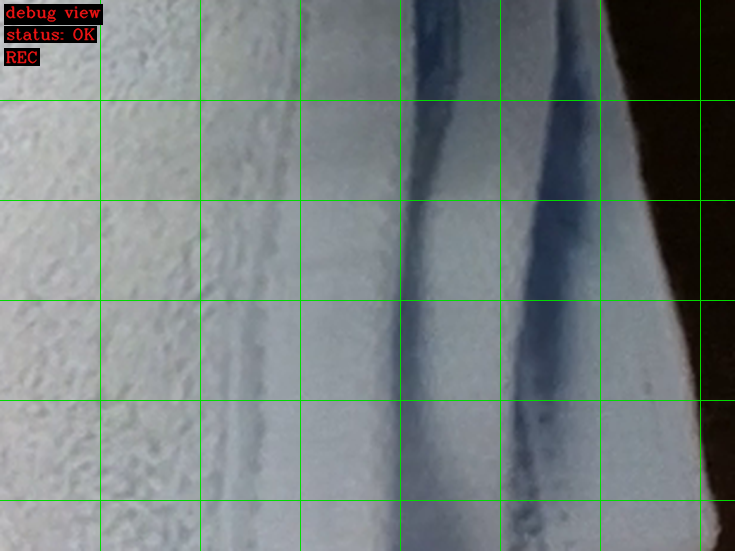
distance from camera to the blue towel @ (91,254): 10 cm.
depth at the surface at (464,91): 8 cm.
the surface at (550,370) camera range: 8 cm.
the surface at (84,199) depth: 10 cm.
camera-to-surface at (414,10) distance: 9 cm.
